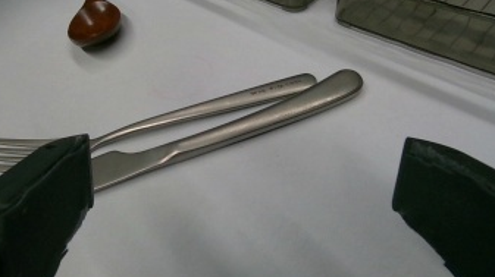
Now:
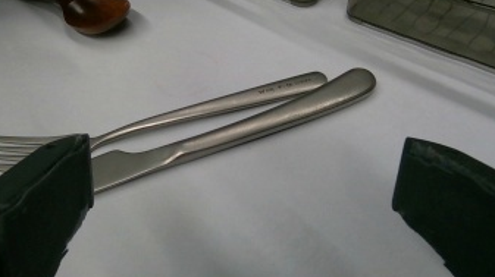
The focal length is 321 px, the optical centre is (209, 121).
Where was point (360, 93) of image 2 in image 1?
[348, 93]
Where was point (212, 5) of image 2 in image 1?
[206, 11]
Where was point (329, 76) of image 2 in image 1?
[318, 78]
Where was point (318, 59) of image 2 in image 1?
[307, 61]
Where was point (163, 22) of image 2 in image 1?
[160, 28]
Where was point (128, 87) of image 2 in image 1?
[126, 90]
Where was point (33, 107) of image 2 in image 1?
[33, 111]
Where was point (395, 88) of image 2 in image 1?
[381, 88]
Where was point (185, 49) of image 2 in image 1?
[181, 53]
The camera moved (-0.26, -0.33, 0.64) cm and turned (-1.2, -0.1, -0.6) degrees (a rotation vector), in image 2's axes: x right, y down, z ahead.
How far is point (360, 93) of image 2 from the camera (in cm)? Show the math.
Same point in image 1: (348, 93)
Lens distortion: small
Corrected for the turn = (348, 93) rotated by (1.2, 0.1, 0.6) degrees = (349, 88)
Parallax in x = 349 - 360 = -11 px
Pixels from centre = 349 - 209 = 140 px
Depth = (focal length * move right - pixels from centre * move ahead) / parallax = (321 * (-0.26) - 140 * 0.64) / (-11) = (-83.46 - 89.6) / (-11) = -173.06 / (-11) = 15.7 cm
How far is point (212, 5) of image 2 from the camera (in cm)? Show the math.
Same point in image 1: (206, 11)
Lens distortion: small
Corrected for the turn = (206, 11) rotated by (1.2, 0.1, 0.6) degrees = (208, 3)
Parallax in x = 208 - 212 = -4 px, too small to triangulate
Depth by eye: about 23.5 cm
